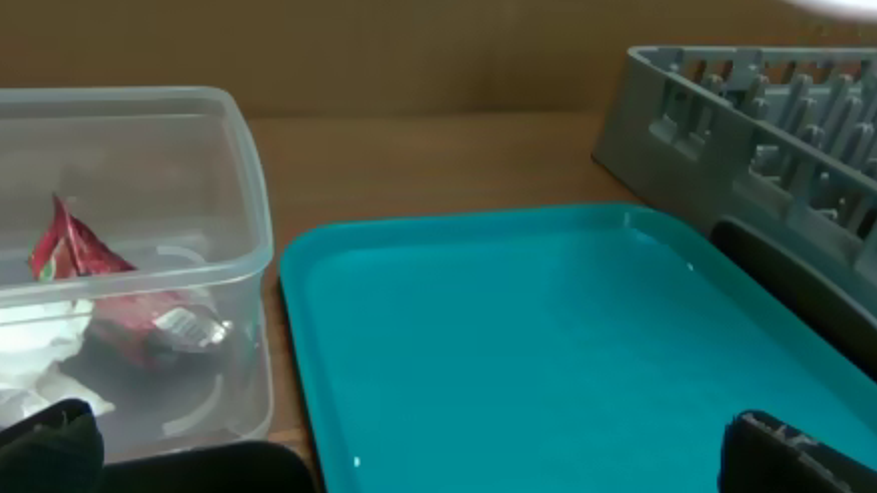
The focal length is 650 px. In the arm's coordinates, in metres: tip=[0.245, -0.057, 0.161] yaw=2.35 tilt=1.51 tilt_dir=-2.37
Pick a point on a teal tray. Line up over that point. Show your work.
Teal tray: at (573, 367)
Where the gripper would land: below the picture
Gap right in the picture ~ 0.108 m
Gap up in the picture ~ 0.202 m
Picture right, in the arm's axes = (cos(yaw), sin(yaw)) = (cos(2.35), sin(2.35)) = (-0.703, 0.711)
Picture up, in the arm's axes = (-sin(yaw), cos(yaw)) = (-0.711, -0.703)
Move = gap right * picture right + gap up * picture up = 0.108 * (-0.703, 0.711) + 0.202 * (-0.711, -0.703) = (-0.220, -0.065) m
New position = tip + move = (0.245, -0.057) + (-0.220, -0.065) = (0.025, -0.122) m
Length of the move = sqrt((-0.220)**2 + (-0.065)**2) = 0.229 m
Lined up before moving (within 0.02 m)? 0.229 >= 0.02, so no
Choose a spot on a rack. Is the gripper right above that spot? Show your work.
Rack: at (773, 145)
Where the gripper would land: below the picture
Gap right in the picture ~ 0.255 m
Gap up in the picture ~ 0.337 m
Picture right, in the arm's axes = (cos(yaw), sin(yaw)) = (cos(2.35), sin(2.35)) = (-0.703, 0.711)
Picture up, in the arm's axes = (-sin(yaw), cos(yaw)) = (-0.711, -0.703)
Move = gap right * picture right + gap up * picture up = 0.255 * (-0.703, 0.711) + 0.337 * (-0.711, -0.703) = (-0.419, -0.056) m
New position = tip + move = (0.245, -0.057) + (-0.419, -0.056) = (-0.174, -0.113) m
Length of the move = sqrt((-0.419)**2 + (-0.056)**2) = 0.423 m
Lined up (within 0.02 m)? 0.423 >= 0.02, so no
